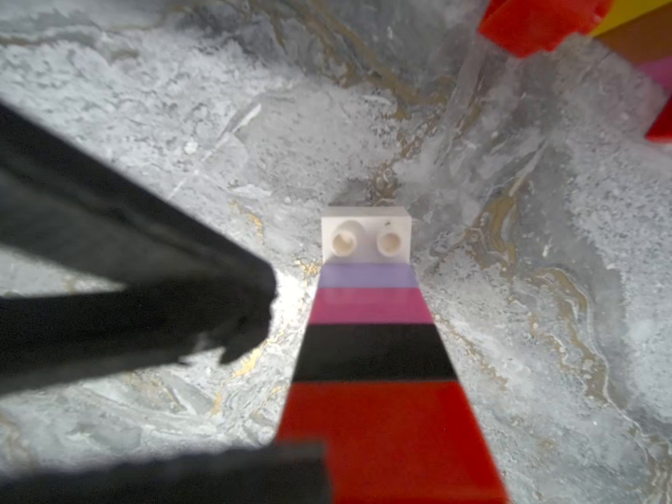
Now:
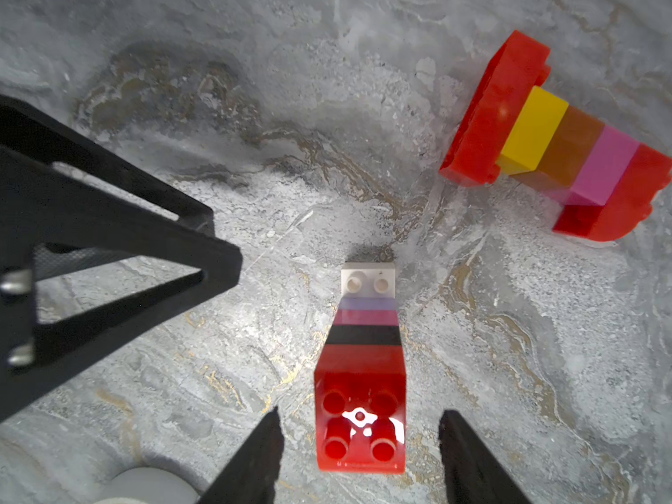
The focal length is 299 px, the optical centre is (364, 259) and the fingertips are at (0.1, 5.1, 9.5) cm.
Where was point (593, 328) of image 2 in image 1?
out of view
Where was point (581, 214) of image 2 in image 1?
out of view
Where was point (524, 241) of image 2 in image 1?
[600, 156]
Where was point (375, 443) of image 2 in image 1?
out of view
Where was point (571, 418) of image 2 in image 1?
[622, 397]
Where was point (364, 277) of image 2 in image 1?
[361, 231]
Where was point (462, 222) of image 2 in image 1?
[508, 123]
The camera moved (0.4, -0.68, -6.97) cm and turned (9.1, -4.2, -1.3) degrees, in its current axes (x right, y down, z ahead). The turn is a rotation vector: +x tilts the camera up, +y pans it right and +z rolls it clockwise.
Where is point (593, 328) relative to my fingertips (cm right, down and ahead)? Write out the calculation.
Same point in image 1: out of view, so can't triangulate
Depth by eye ≈ 19.3 cm
Right of the camera ≈ 14.9 cm
Down from the camera ≈ 4.2 cm
Offset = (right, down, depth) − fingertips = (14.9, 4.2, 19.3) − (0.1, 5.1, 9.5) = (14.8, -0.9, 9.8) cm
Between the fingers? no
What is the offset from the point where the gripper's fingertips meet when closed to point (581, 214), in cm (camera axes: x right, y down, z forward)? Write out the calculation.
Same point in image 1: out of view, so can't triangulate
Depth by eye ≈ 16.4 cm
Right of the camera ≈ 11.9 cm
Down from the camera ≈ -2.3 cm
Offset = (right, down, depth) − fingertips = (11.9, -2.3, 16.4) − (0.1, 5.1, 9.5) = (11.8, -7.4, 6.9) cm
Between the fingers? no
